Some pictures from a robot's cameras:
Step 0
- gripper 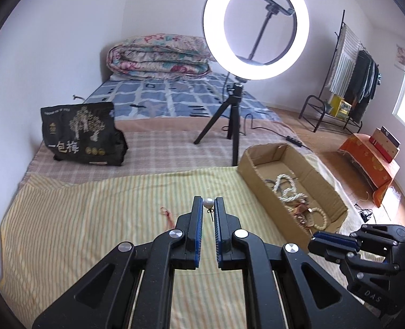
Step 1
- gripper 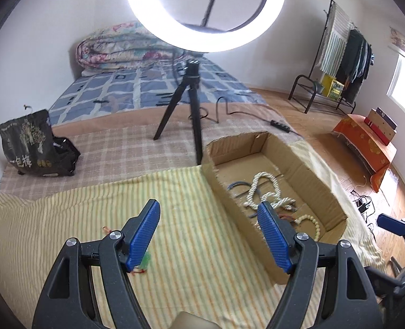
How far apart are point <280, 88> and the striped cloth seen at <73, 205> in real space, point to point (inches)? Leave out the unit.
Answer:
90.2
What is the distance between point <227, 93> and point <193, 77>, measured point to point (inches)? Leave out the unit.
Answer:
17.6
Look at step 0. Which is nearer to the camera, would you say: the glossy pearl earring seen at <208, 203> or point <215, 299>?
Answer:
glossy pearl earring seen at <208, 203>
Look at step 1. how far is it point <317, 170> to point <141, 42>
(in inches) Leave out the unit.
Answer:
41.7
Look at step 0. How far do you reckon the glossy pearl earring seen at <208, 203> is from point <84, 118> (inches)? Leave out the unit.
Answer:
12.5
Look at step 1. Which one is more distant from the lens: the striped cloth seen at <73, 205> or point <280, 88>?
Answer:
point <280, 88>
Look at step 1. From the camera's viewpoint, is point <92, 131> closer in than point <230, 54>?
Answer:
Yep.
